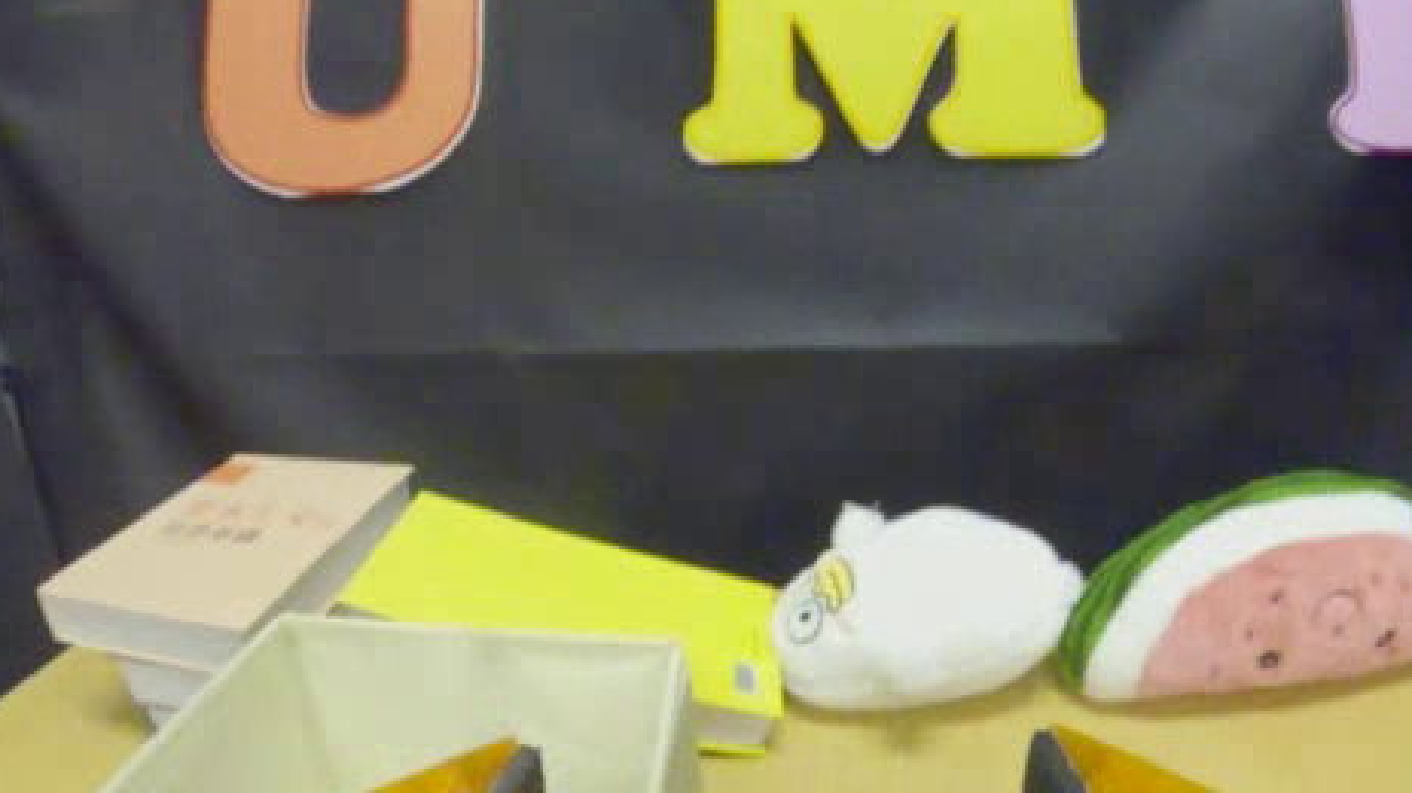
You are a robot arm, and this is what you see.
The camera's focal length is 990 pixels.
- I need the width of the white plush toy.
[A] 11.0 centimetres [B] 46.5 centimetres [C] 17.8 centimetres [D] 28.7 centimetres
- [C]
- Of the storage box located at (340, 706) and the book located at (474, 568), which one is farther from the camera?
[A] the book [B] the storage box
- [A]
